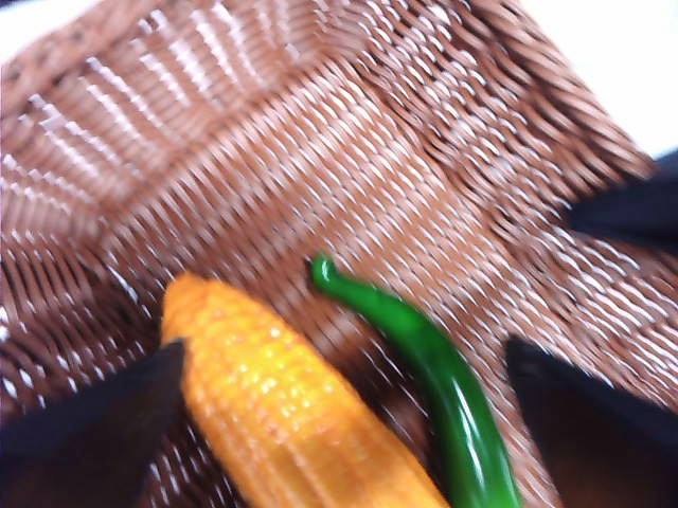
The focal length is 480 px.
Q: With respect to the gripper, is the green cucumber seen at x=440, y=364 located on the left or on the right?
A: right
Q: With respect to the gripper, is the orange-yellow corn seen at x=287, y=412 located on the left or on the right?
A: left
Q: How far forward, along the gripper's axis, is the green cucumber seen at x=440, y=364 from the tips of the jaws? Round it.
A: 2 inches
